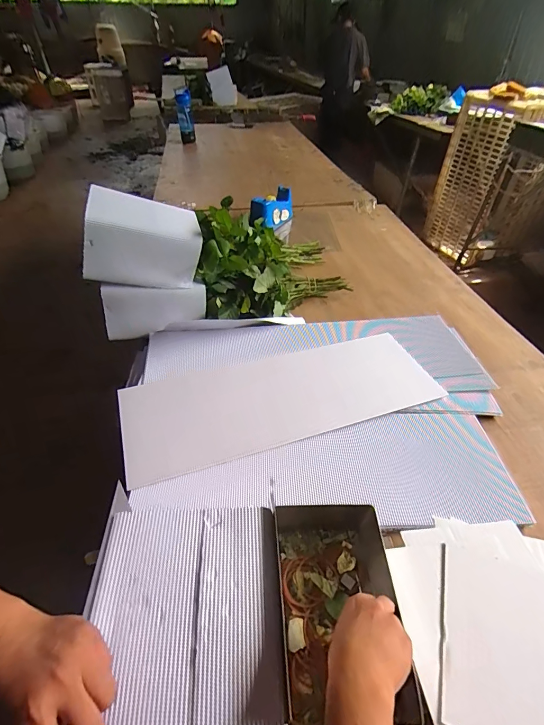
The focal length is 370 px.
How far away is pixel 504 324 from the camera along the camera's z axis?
0.946 metres

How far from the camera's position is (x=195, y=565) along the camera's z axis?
1.161 feet

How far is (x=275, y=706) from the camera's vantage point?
29.0 centimetres

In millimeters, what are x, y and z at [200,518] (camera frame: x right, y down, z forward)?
(-73, 161, 386)

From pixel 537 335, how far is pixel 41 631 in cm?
251.5

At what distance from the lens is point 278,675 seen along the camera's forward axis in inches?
11.92

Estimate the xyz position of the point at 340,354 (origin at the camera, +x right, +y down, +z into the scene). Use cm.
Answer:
(15.6, -1.7, 85.3)

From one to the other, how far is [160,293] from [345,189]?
1.164 metres

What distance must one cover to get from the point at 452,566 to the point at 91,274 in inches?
30.55

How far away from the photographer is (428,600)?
42.7 cm

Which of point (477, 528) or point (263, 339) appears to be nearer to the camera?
point (477, 528)

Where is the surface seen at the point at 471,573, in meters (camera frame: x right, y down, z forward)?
(0.239, 0.253, 0.448)

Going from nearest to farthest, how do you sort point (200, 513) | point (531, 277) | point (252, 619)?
point (252, 619) < point (200, 513) < point (531, 277)

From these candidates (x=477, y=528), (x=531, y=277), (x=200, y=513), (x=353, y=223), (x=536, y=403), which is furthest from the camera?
(x=531, y=277)

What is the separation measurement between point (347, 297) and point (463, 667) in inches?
31.01

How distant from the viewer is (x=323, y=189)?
1.681m

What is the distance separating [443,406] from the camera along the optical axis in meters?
0.706

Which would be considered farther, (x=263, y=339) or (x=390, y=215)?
(x=390, y=215)

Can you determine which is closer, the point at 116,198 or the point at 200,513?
the point at 200,513

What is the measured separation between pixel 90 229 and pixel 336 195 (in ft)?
4.033

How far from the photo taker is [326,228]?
1.326 meters

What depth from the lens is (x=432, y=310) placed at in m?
0.996

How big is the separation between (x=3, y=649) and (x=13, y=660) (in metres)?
0.012
